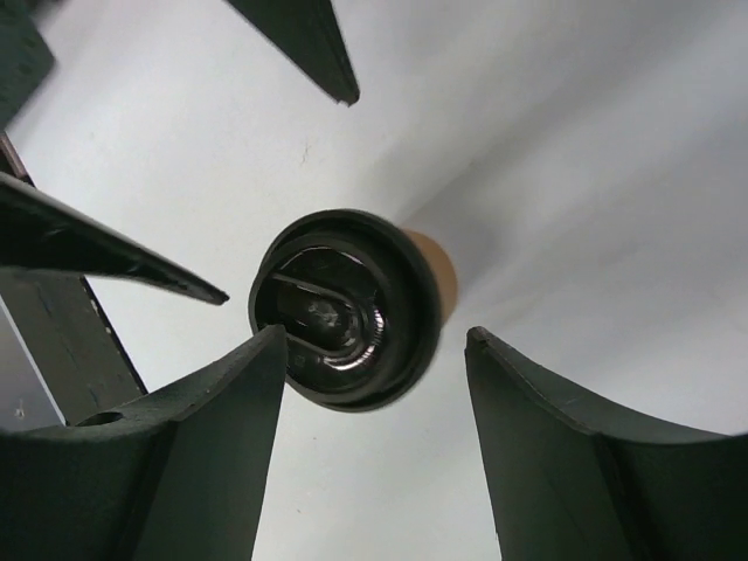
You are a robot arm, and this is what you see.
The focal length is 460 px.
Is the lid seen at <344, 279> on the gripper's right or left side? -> left
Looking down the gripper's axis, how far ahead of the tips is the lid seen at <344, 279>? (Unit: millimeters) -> about 35 millimeters
